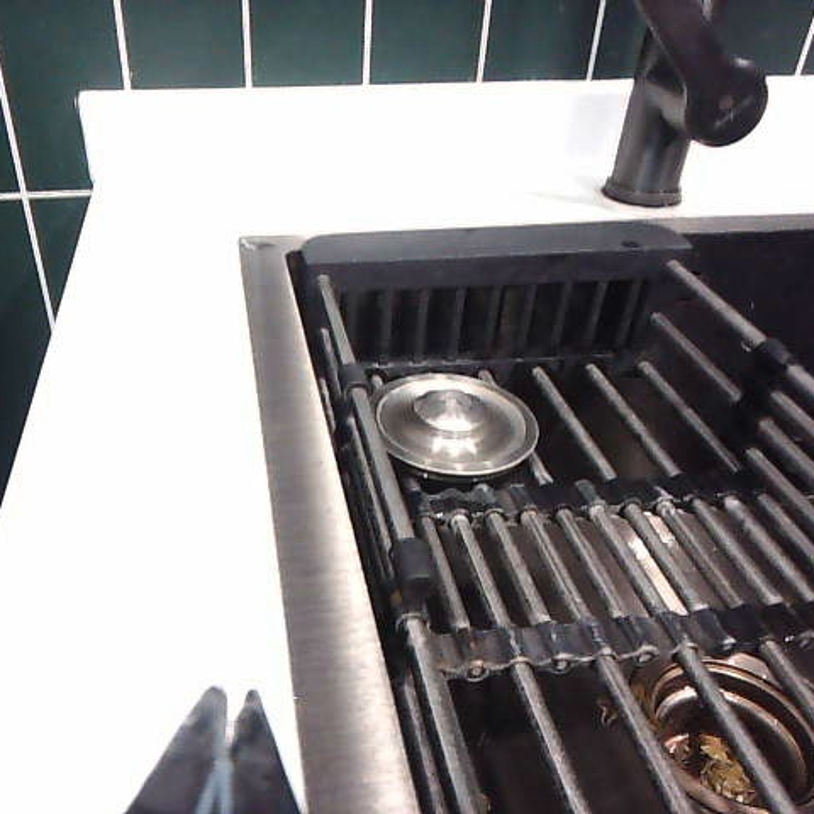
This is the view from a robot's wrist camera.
Q: how far are the fingertips from the black drain rack at (x=524, y=577)?
a. 12.2 cm
b. 24.0 cm

b. 24.0 cm

Would you say the faucet at (x=702, y=94) is left or right of the gripper?
a. left
b. right

b. right

in gripper-cam coordinates, is the faucet at (x=702, y=94) an up move or a down move?
a. up
b. down

a. up

